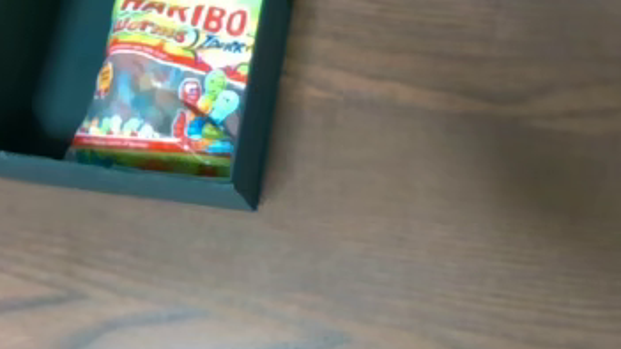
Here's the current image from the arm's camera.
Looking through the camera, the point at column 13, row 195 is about 17.9 in away.
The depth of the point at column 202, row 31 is 17.8 in.
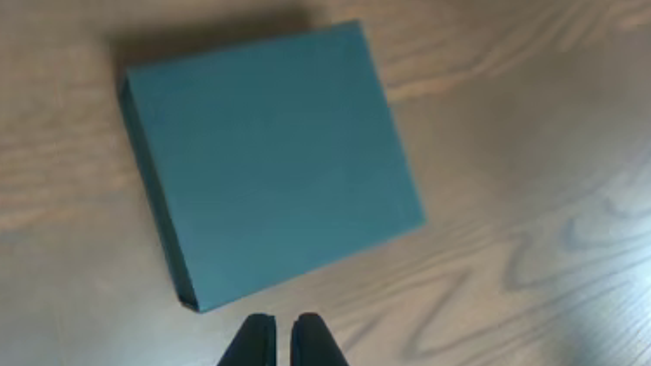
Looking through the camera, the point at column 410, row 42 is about 23.5 in away.
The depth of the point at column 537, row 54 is 26.4 in.
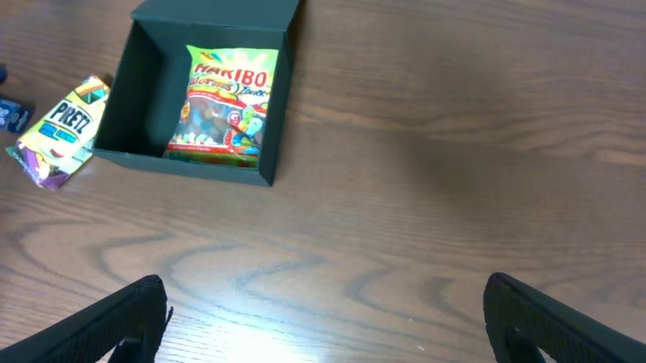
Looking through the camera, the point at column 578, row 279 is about 15.7 in away.
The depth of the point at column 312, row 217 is 16.7 in.
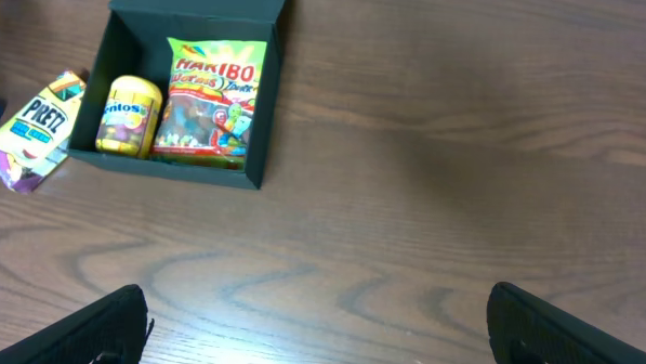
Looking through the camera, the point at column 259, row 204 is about 16.8 in away.
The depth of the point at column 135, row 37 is 17.5 in.
